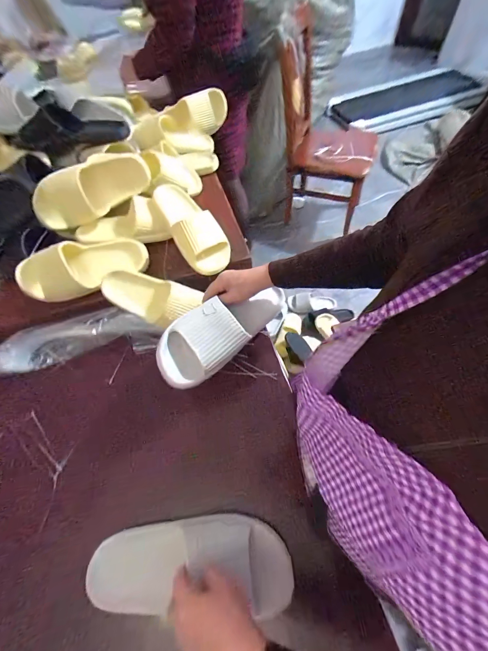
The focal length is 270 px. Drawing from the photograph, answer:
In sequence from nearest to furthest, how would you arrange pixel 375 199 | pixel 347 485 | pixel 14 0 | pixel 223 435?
pixel 347 485 → pixel 223 435 → pixel 14 0 → pixel 375 199

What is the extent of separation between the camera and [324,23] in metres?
1.889

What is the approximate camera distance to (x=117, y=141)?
2.231 ft

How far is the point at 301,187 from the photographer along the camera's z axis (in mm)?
1730

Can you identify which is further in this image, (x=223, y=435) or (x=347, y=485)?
(x=223, y=435)

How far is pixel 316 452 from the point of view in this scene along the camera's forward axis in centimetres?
25.6

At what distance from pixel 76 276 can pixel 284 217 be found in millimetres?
1578

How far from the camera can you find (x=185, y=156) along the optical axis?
0.749m

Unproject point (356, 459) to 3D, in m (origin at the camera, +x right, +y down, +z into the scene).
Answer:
(0.087, 0.103, 0.213)

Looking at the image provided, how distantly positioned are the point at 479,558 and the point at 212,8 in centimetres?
129.8

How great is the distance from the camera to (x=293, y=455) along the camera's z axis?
0.517 m

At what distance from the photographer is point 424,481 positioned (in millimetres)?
164

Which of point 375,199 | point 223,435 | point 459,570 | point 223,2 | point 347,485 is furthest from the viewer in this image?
point 375,199

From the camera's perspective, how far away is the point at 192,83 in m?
1.077

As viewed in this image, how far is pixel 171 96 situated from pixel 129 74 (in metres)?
0.149

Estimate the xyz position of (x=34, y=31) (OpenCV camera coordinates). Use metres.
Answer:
(-1.117, -1.569, 1.467)

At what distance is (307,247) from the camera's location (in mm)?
1937

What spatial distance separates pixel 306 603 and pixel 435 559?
0.316m

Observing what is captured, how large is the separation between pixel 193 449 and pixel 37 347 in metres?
0.389

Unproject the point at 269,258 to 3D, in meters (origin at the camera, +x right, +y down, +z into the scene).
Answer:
(0.165, -0.445, 1.817)

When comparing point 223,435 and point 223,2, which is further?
point 223,2

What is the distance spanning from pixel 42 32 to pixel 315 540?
2506 mm

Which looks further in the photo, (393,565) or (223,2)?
(223,2)
